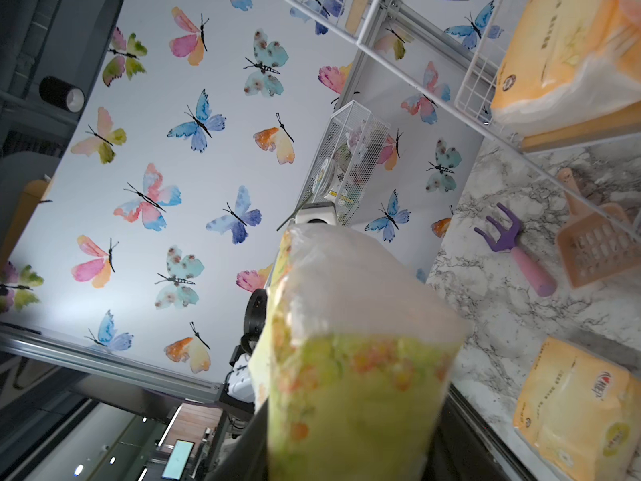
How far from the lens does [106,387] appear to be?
2.195ft

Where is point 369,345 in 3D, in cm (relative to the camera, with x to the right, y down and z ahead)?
(1.0, 1.9, 5.3)

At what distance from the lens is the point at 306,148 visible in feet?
2.369

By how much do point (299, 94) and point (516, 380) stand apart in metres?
0.729

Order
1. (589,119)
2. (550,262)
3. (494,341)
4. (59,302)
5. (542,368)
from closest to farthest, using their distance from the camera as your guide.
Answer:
(589,119) → (542,368) → (550,262) → (494,341) → (59,302)

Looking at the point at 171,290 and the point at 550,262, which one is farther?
the point at 171,290

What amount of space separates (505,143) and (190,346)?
2.521 ft

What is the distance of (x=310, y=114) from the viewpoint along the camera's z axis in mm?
713

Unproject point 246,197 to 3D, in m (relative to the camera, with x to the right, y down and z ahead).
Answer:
(-0.187, -0.105, 0.723)

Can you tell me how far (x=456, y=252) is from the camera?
63.2 centimetres

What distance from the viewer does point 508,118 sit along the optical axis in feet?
0.626

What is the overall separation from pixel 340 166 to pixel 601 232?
0.438 m

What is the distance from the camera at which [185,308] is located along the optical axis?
71.5 centimetres

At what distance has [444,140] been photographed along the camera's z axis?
0.747m

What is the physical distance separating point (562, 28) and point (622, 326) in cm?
33.1

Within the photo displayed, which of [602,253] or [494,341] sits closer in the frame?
[602,253]

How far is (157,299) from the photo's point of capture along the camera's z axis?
2.313ft

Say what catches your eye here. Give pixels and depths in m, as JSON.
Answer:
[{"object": "scoop", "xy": [597, 249], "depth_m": 0.333}, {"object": "rake", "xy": [513, 249], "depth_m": 0.453}]
